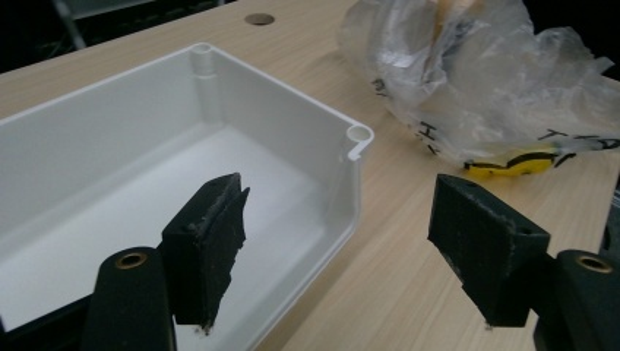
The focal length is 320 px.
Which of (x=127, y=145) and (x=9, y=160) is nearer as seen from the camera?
(x=9, y=160)

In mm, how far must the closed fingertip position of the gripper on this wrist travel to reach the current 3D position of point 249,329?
133

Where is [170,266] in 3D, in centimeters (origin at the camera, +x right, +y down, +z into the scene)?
(-3.1, 2.0, 7.0)

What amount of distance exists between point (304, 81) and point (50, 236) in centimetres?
30.4

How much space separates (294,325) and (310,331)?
1.1 centimetres

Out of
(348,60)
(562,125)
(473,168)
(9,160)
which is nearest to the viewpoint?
(9,160)

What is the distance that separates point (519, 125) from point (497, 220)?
300 millimetres

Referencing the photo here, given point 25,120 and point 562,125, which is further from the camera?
point 562,125

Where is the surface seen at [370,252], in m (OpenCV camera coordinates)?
(0.048, 0.061, 0.252)

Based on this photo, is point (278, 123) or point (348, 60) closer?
point (278, 123)

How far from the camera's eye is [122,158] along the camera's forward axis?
285mm

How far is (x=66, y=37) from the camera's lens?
1448mm

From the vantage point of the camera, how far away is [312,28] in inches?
20.13

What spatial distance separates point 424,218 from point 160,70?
0.865 feet

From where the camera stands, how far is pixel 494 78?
32.5cm

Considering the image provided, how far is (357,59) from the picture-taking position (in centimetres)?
38.8

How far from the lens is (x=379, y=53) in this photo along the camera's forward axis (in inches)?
10.77

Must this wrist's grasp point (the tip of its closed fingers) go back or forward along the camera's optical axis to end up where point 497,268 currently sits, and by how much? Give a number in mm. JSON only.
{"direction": "back", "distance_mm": 42}

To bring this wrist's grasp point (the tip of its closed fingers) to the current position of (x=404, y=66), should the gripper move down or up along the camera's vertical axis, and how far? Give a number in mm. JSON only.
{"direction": "up", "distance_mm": 101}

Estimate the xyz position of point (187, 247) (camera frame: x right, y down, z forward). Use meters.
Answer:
(-0.026, 0.016, 0.068)

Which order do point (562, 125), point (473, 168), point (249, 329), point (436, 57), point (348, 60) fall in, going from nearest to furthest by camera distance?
point (249, 329)
point (436, 57)
point (473, 168)
point (562, 125)
point (348, 60)

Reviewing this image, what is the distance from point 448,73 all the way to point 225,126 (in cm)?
22.4

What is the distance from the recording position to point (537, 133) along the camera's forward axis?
0.317 m

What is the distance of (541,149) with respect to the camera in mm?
262

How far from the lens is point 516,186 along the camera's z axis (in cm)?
30.9

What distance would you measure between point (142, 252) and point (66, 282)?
0.211m

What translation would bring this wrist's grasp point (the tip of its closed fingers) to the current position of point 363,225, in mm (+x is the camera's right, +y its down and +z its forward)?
(35, 35, 154)
